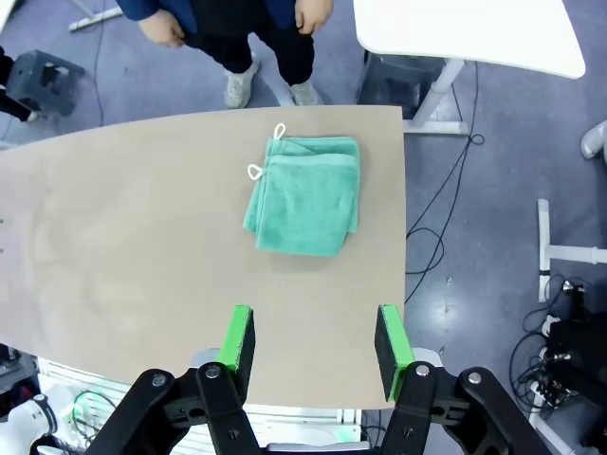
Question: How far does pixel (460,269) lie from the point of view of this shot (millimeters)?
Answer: Maybe 1465 millimeters.

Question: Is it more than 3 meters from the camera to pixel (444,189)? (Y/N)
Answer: N

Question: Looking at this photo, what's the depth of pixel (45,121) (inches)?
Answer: Roughly 67.6 inches from the viewpoint.

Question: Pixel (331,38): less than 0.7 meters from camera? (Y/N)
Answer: N

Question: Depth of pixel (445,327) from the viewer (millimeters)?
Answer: About 1470 millimeters from the camera.

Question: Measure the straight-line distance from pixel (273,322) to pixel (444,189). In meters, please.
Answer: Roughly 1.148 meters in a straight line.

